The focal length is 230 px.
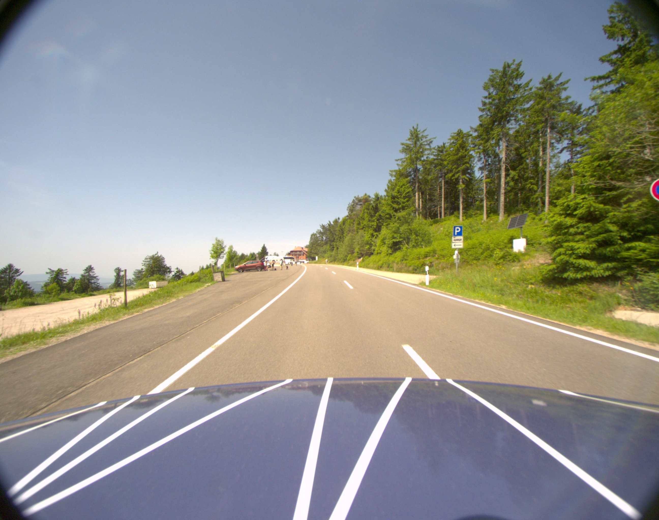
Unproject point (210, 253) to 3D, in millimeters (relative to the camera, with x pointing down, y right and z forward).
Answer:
(-1135, -15032, 28963)

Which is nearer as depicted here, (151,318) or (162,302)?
(151,318)

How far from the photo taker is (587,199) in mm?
7680

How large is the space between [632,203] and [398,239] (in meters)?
25.9

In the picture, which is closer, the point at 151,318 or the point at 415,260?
the point at 151,318

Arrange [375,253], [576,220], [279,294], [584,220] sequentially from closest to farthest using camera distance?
[584,220]
[576,220]
[279,294]
[375,253]

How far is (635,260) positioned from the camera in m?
6.06

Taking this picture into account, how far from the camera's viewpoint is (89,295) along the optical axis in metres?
60.8

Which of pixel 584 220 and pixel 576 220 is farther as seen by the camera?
pixel 576 220

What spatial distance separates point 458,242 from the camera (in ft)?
43.4

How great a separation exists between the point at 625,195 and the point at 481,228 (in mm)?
28815

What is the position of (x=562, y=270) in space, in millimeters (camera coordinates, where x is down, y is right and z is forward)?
(276, 7675, 7676)

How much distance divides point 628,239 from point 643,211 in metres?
0.81

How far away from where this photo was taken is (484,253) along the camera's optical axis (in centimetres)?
2013

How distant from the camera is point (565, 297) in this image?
7489mm

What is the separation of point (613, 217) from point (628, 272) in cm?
160

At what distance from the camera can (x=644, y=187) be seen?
6.81m

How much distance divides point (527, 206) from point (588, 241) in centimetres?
5866

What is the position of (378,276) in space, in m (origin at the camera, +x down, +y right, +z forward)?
(1.29, 4.33, 20.95)

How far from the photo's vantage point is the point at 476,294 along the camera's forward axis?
32.0ft

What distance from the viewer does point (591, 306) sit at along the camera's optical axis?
22.0ft

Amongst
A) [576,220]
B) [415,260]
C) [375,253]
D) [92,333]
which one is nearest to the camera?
[92,333]

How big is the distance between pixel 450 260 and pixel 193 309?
21.1 metres
